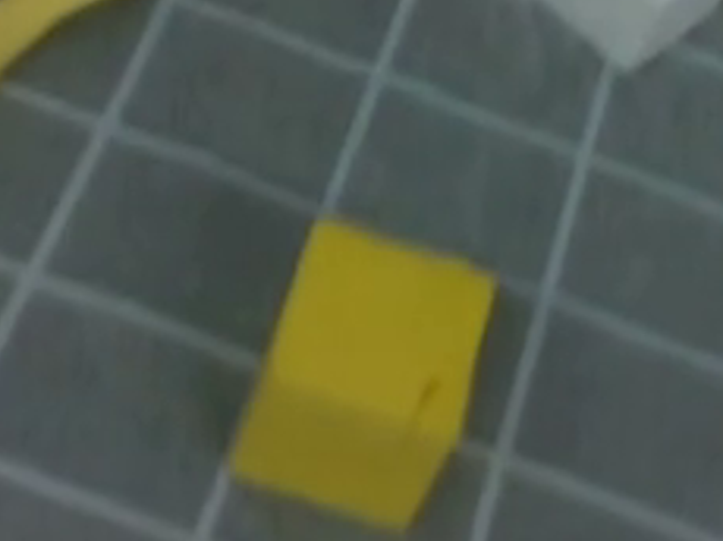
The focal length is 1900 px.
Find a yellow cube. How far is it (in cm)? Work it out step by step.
Position in the image: (359, 410)
Opposite edges: (325, 504), (410, 251)
Size in the image = sqrt((410 - 325)^2 + (504 - 251)^2) = 267 px
Physical size ≈ 4.8 cm
Distance = focal length * physical size / size in the image = 1900 * 4.8 / 267 = 34.2 cm
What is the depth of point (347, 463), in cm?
33.1
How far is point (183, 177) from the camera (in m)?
0.38
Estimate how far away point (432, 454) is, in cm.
32.3
